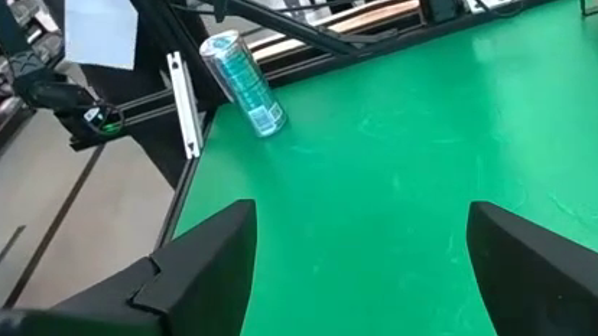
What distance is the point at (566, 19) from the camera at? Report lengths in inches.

21.0

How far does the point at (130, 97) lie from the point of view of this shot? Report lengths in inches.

33.2

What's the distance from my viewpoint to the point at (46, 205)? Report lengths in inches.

102.2

